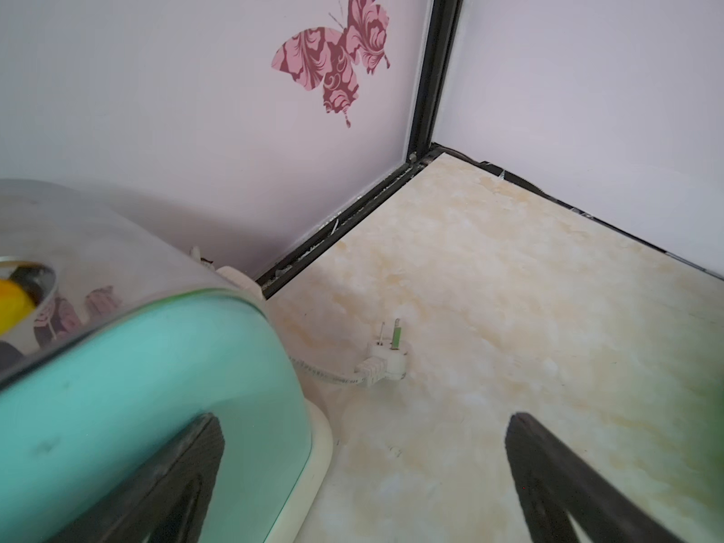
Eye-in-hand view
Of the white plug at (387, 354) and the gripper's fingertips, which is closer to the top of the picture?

the white plug at (387, 354)

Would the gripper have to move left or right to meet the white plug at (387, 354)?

right

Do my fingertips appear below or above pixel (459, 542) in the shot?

above

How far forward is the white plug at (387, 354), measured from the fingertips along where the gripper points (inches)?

5.0 inches

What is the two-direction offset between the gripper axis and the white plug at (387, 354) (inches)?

0.9 inches right, 3.5 inches down

